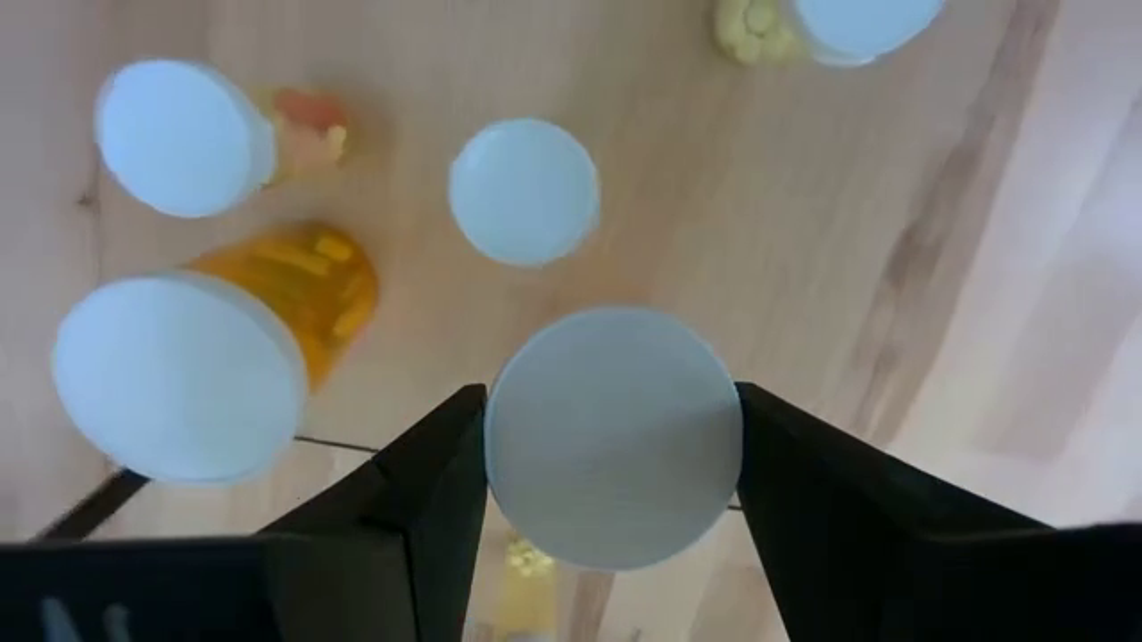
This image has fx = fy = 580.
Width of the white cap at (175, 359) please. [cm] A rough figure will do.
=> It's about 5 centimeters across.
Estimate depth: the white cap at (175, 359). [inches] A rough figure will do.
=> The camera is 4 inches from the white cap at (175, 359).
